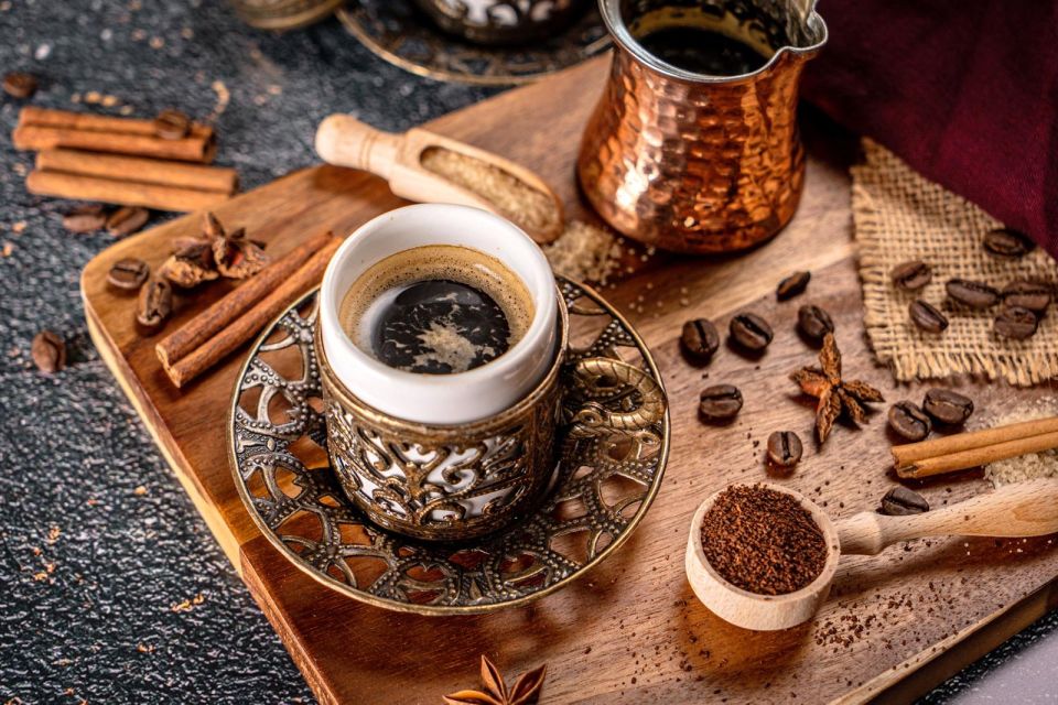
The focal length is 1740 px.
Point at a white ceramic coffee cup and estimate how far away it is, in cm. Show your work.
Pixel: (454, 387)
Opposite edges: (339, 248), (536, 382)
Span in pixels = sqrt((536 - 339)^2 + (382 - 248)^2) = 238 px
Real span: about 5.8 cm
Distance = focal length * real span / span in pixels = 1740 * 5.8 / 238 = 42.4 cm
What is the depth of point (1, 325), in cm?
56.3
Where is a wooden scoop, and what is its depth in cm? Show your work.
Pixel: (413, 172)
Opposite edges: (316, 130), (561, 214)
Span in pixels = sqrt((561 - 316)^2 + (214 - 130)^2) = 259 px
Real span: about 8.1 cm
Distance = focal length * real span / span in pixels = 1740 * 8.1 / 259 = 54.4 cm
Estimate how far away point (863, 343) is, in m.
0.522
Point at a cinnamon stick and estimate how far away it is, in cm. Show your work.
Pixel: (117, 142)
Opposite edges: (11, 136), (214, 149)
Span in pixels = sqrt((214 - 11)^2 + (149 - 136)^2) = 203 px
Real span: about 7.0 cm
Distance = focal length * real span / span in pixels = 1740 * 7.0 / 203 = 60.0 cm
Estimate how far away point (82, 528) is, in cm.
51.6
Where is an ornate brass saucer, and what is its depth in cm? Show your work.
Pixel: (463, 567)
Opposite edges: (238, 485), (661, 468)
Span in pixels = sqrt((661 - 238)^2 + (485 - 468)^2) = 423 px
Real span: about 11.3 cm
Distance = focal length * real span / span in pixels = 1740 * 11.3 / 423 = 46.5 cm
